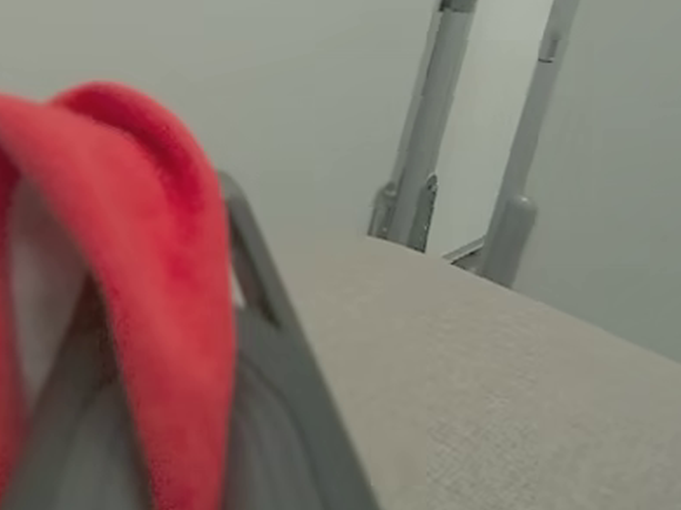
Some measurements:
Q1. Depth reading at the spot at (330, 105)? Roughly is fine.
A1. Roughly 99cm.

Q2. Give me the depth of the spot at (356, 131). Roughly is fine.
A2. About 106cm from the camera.

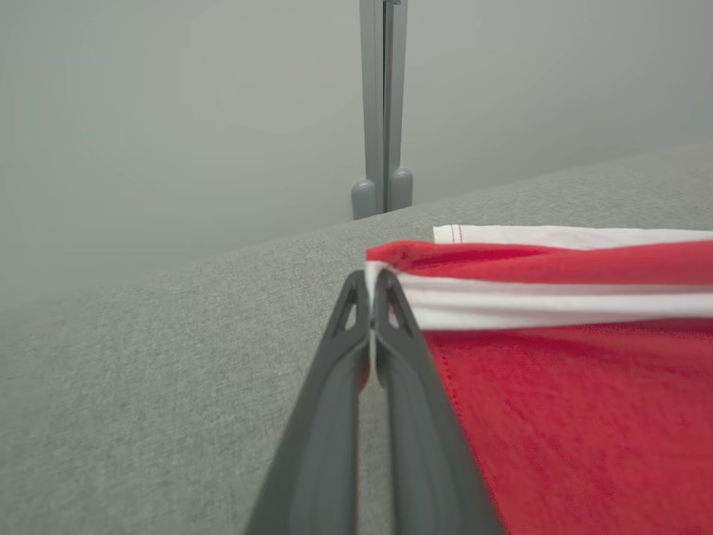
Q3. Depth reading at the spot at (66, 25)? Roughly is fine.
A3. Roughly 36cm.

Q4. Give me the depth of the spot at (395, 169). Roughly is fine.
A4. About 56cm from the camera.

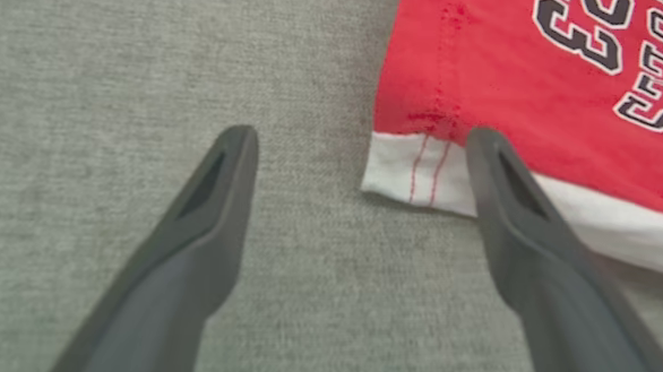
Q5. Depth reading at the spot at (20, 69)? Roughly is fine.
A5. Roughly 14cm.

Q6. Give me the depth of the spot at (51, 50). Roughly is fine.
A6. About 14cm from the camera.

